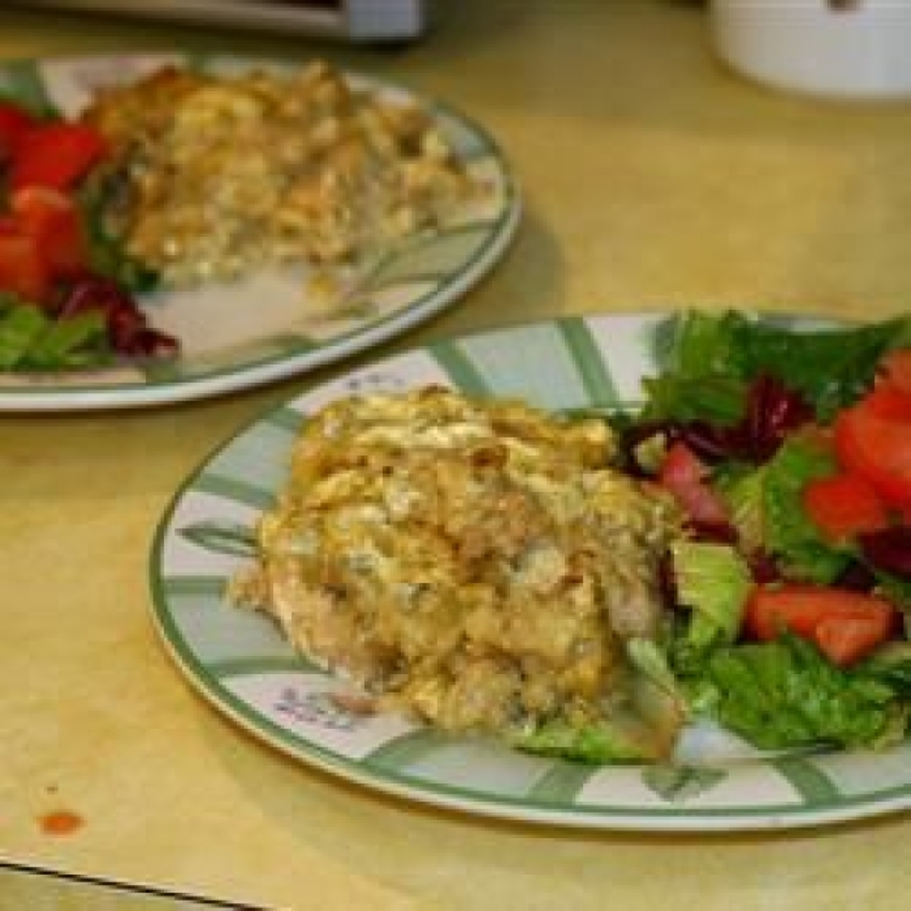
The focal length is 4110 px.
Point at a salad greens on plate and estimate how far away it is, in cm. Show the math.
Position in the image: (784, 524)
Edge pixels: (765, 318), (799, 746)
Size in pixels = √((799 − 765)² + (746 − 318)²) = 429 px
Real size ≈ 10.5 cm
Depth = focal length × real size / size in pixels = 4110 × 10.5 / 429 = 100.6 cm
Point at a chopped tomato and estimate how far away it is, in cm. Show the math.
Position in the image: (823, 618)
Edge pixels: (747, 608), (893, 629)
Size in pixels = √((893 − 747)² + (629 − 608)²) = 148 px
Real size ≈ 3.5 cm
Depth = focal length × real size / size in pixels = 4110 × 3.5 / 148 = 97.2 cm
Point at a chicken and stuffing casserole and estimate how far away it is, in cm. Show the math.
Position in the image: (474, 570)
Edge pixels: (292, 472), (677, 715)
Size in pixels = √((677 − 292)² + (715 − 472)²) = 455 px
Real size ≈ 11.0 cm
Depth = focal length × real size / size in pixels = 4110 × 11.0 / 455 = 99.4 cm
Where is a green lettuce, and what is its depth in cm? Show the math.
Position in the image: (797, 697)
Edge pixels: (702, 677), (905, 721)
Size in pixels = √((905 − 702)² + (721 − 677)²) = 208 px
Real size ≈ 4.9 cm
Depth = focal length × real size / size in pixels = 4110 × 4.9 / 208 = 96.8 cm
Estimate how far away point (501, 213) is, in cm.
124.7
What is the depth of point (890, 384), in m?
1.021
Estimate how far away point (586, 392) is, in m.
1.125
